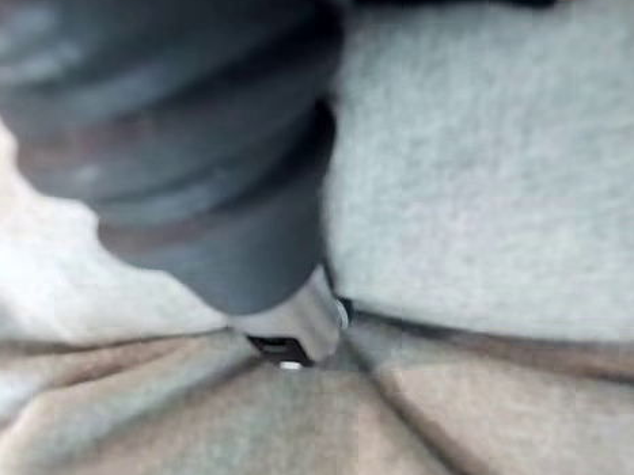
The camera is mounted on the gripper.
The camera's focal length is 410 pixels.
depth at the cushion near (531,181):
0.065 meters.
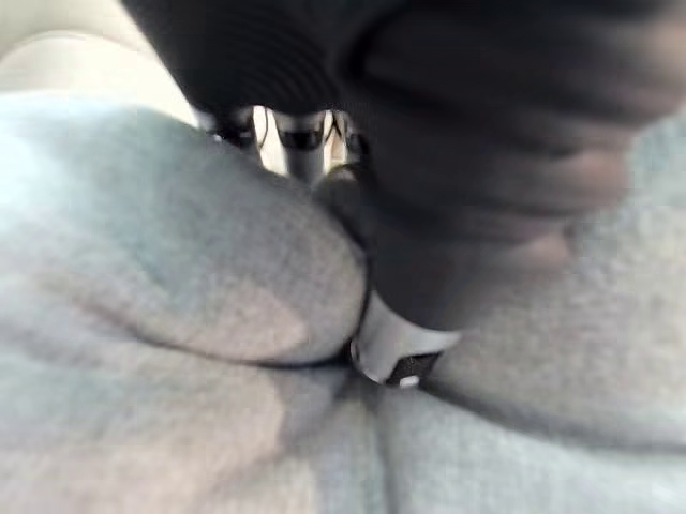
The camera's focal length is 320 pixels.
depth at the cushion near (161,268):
0.074 meters.
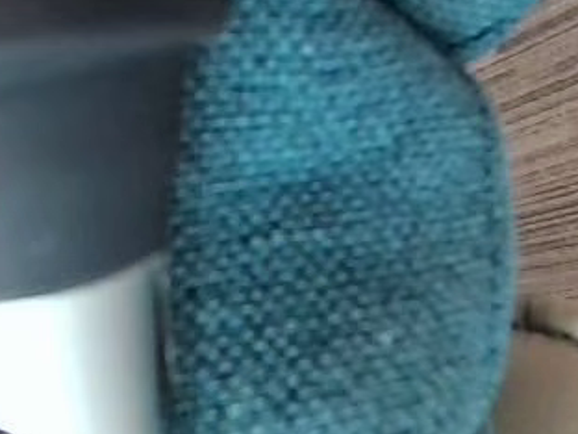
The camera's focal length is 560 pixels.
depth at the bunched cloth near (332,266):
0.065 meters.
